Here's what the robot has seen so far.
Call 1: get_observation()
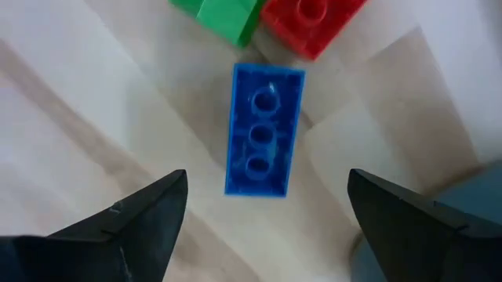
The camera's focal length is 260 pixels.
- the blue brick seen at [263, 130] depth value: 4.8 in
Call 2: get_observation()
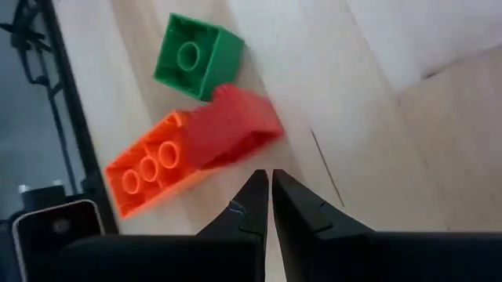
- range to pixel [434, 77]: 3.6 in
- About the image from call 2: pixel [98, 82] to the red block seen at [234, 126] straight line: 5.5 in
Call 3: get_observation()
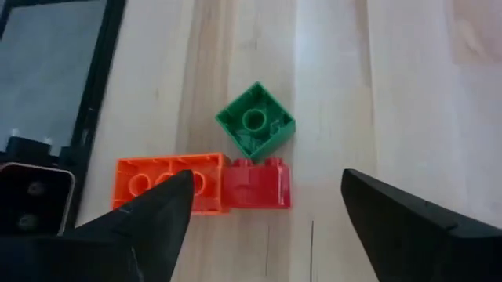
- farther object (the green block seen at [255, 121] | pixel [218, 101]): Pixel [218, 101]
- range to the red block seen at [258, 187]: 5.1 in
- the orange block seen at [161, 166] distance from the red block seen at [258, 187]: 2.3 in
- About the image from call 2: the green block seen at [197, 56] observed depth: 4.8 in
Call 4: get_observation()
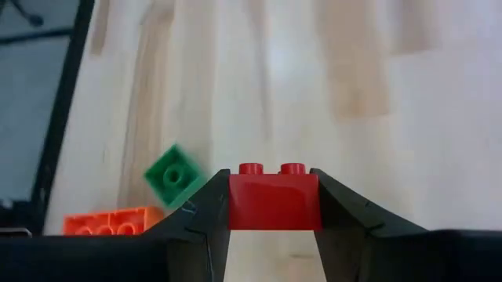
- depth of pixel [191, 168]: 6.9 in
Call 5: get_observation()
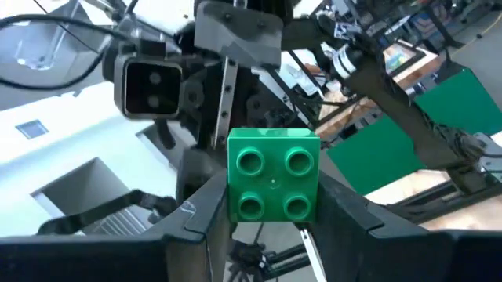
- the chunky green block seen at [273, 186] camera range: 3.5 in
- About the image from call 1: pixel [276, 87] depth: 4.6 in
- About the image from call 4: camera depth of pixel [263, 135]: 7.6 in
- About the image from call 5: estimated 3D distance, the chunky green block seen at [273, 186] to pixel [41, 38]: 107.0 in
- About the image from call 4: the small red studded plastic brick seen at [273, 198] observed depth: 3.6 in
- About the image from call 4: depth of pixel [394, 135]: 7.0 in
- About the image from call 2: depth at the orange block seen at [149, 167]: 5.3 in
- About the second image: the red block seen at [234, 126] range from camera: 4.1 in
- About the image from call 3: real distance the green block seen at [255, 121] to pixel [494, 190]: 5.0 in
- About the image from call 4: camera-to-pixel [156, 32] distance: 9.7 in
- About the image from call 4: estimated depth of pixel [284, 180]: 3.7 in
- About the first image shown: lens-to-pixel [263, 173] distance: 5.0 in
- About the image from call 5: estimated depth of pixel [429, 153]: 19.6 in
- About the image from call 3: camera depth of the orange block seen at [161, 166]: 5.7 in
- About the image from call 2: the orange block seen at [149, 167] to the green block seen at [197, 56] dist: 2.5 in
